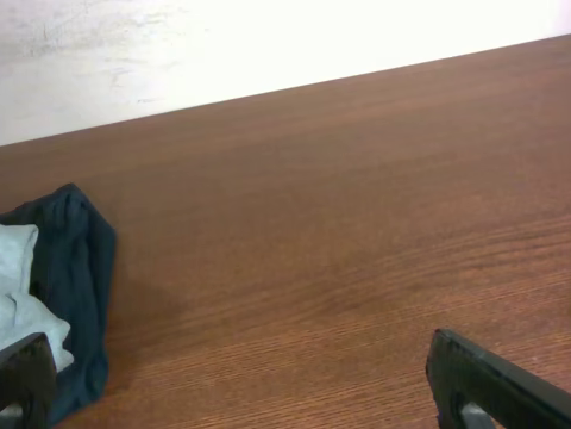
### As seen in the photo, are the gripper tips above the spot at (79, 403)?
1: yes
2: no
1

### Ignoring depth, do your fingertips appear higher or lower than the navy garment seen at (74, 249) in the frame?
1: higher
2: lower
2

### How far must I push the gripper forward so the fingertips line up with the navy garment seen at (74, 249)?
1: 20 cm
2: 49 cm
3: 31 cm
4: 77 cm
1

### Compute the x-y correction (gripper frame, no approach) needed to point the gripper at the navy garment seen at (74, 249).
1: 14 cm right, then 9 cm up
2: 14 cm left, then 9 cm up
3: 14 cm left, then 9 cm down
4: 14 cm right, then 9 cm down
3

